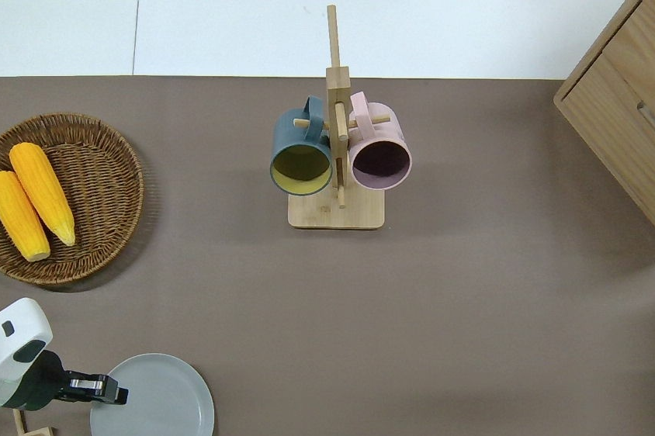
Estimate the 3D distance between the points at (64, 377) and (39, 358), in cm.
3.8
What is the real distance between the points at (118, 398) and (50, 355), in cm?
12.3
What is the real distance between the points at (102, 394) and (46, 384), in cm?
6.3
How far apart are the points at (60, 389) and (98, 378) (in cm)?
4.3
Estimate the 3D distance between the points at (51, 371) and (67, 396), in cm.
5.0
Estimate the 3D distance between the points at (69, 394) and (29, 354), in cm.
10.9
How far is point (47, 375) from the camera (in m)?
0.63
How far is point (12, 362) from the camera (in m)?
0.58
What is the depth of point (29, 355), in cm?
58.8
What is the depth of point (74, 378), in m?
0.67
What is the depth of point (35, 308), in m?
0.60
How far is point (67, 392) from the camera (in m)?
0.67
